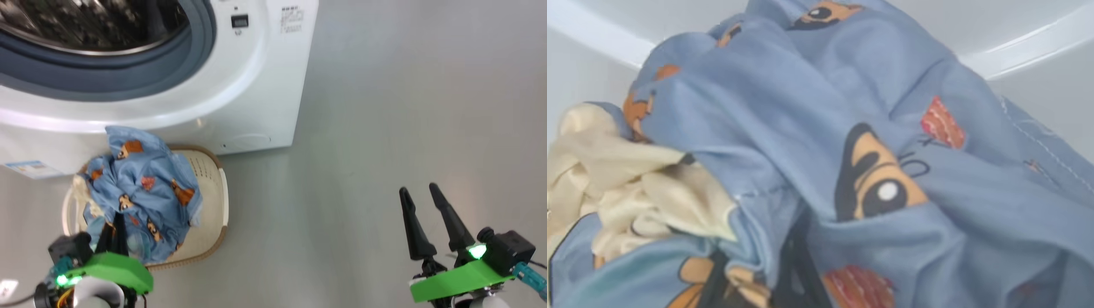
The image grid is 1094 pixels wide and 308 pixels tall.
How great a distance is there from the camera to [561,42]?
0.790ft

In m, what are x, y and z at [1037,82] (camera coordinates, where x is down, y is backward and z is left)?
(-0.043, -0.281, -0.132)

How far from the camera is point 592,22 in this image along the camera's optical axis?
245 mm

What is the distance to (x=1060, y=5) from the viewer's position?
0.25 metres

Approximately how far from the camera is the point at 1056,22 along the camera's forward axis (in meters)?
0.26

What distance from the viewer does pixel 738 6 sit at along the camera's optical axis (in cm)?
25.0

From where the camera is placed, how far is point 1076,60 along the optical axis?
0.878 ft

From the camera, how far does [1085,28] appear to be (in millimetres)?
255

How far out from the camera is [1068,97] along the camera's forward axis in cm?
29.2

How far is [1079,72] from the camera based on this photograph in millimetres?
275
